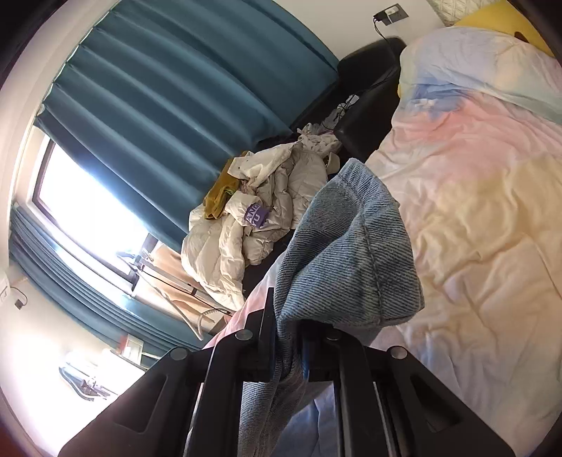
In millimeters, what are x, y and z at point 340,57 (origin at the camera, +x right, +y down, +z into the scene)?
(382, -1251, 1082)

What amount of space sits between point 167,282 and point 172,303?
14.4 cm

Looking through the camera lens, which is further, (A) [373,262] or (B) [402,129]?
(B) [402,129]

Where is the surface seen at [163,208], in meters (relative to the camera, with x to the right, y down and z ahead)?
(-0.750, -0.170, 1.167)

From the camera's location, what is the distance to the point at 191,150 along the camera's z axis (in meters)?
1.109

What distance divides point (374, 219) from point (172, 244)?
140.3 cm

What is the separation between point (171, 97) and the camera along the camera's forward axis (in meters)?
0.935

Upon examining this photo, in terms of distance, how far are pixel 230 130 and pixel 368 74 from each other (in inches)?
35.60

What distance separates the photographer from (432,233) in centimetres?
25.4

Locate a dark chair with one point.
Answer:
(369,105)

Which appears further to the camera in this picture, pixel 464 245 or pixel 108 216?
pixel 108 216

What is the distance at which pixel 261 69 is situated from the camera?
102.9 cm

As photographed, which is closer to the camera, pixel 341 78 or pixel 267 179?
pixel 267 179

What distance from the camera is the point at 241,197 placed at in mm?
840

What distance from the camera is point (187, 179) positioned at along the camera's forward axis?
1.176 meters

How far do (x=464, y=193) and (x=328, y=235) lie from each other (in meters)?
0.271

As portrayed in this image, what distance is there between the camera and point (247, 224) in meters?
0.857

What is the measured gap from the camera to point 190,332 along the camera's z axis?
5.217 ft
